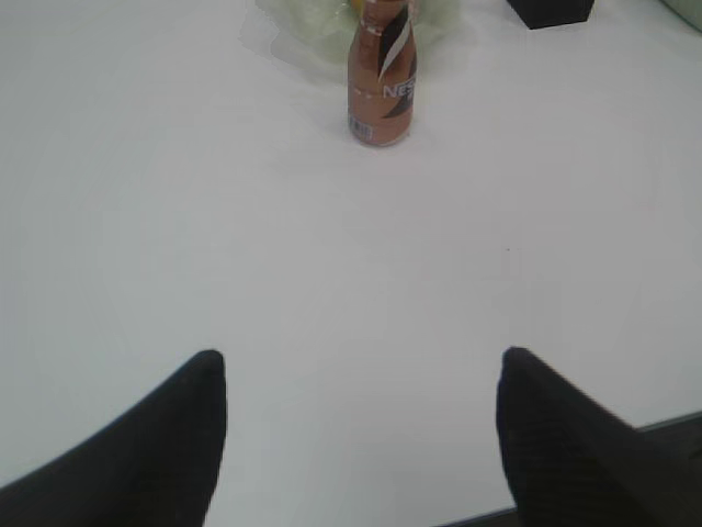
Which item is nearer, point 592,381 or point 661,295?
point 592,381

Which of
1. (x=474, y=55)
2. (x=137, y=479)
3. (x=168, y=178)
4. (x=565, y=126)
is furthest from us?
(x=474, y=55)

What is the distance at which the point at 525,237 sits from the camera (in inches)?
17.09

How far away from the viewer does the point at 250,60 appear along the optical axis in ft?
1.875

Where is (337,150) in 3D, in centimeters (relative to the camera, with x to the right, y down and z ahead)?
(-1.4, -8.5, 49.2)

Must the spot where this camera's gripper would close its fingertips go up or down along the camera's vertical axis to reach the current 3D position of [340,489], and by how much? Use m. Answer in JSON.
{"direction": "down", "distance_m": 0.114}

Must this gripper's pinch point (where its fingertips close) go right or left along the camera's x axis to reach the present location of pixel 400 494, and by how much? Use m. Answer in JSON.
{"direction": "right", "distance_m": 0.027}

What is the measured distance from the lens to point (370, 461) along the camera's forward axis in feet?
1.092

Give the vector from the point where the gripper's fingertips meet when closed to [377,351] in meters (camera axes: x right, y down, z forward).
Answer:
(0.016, 0.043, 0.255)

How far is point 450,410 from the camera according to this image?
1.153 ft

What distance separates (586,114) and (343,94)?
0.771 feet

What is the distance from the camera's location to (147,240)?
43.1 cm

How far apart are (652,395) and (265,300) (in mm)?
271

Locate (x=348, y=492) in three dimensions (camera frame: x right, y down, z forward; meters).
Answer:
(-0.002, 0.147, 0.323)

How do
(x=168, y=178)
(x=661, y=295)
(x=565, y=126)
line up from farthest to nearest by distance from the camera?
(x=565, y=126) → (x=168, y=178) → (x=661, y=295)

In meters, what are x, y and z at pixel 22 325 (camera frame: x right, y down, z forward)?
(-0.234, 0.058, 0.387)

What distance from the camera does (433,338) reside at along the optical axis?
38.2 centimetres

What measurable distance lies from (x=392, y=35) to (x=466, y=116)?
0.140 meters

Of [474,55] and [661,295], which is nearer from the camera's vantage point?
[661,295]

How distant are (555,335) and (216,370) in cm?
32.5

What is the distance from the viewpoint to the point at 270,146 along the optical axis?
1.624ft

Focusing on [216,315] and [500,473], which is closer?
[500,473]

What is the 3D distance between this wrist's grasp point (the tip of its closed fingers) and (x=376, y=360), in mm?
256

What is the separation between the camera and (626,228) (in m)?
0.440

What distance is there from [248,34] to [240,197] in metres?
0.238

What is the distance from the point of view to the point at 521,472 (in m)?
0.105

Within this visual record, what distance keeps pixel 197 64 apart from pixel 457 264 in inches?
13.78
